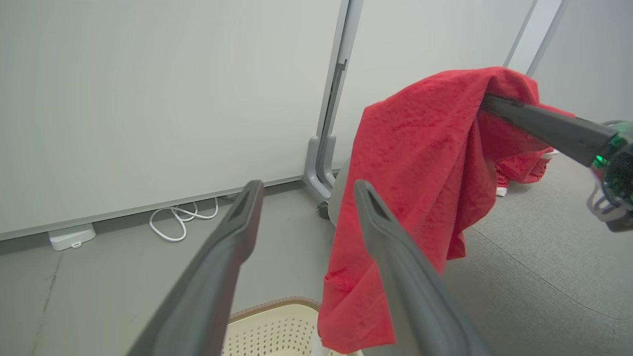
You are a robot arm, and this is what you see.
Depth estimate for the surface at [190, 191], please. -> Somewhere near 0.709 meters.
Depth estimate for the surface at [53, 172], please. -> Somewhere near 0.502 meters.
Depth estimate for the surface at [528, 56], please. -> Somewhere near 1.151 meters.
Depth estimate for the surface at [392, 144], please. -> Somewhere near 0.187 meters.
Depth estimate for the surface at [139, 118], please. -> Somewhere near 0.544 meters.
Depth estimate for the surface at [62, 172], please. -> Somewhere near 0.512 meters.
